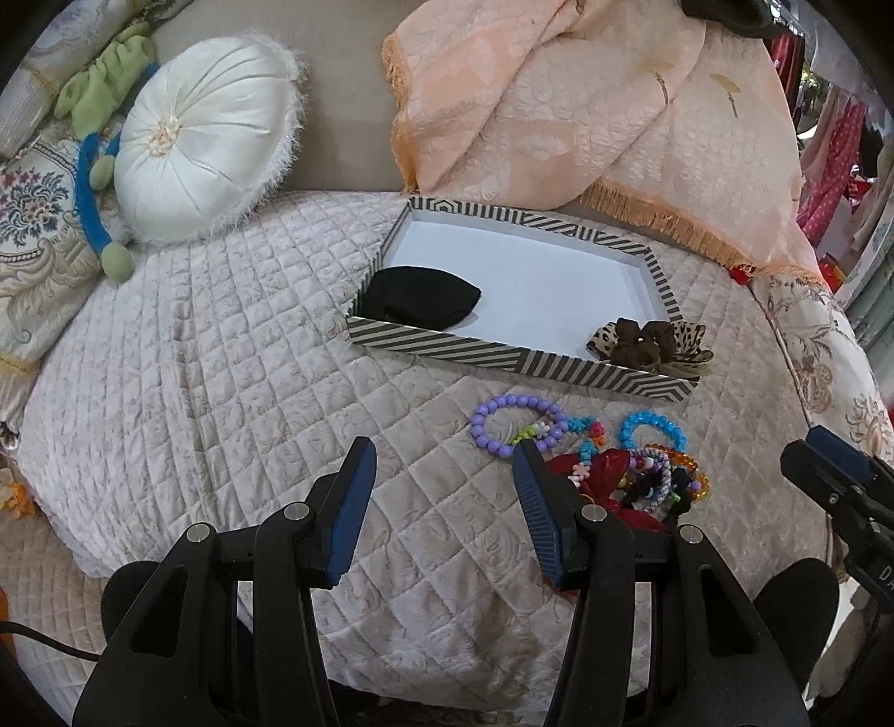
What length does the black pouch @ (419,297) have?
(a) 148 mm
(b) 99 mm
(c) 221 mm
b
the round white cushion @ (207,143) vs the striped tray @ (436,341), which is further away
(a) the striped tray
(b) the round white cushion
b
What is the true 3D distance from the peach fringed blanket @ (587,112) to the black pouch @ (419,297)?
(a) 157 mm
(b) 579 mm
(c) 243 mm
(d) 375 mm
d
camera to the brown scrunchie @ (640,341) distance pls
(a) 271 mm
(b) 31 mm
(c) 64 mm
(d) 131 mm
a
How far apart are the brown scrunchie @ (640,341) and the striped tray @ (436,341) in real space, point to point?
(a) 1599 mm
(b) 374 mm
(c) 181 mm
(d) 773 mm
c
